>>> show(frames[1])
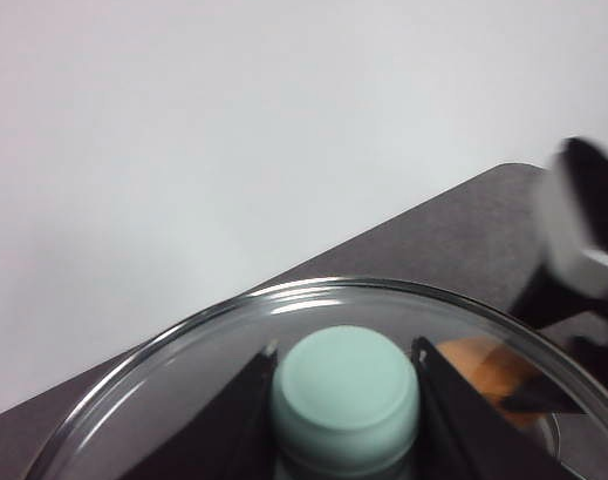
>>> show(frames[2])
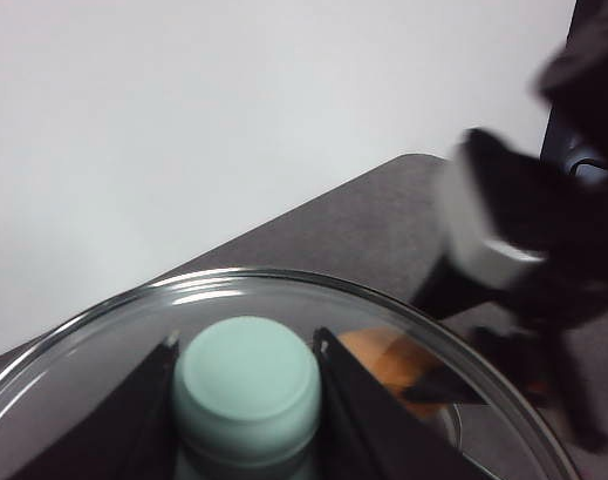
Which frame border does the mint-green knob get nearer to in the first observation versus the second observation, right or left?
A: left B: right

B

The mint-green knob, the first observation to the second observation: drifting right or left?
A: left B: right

A

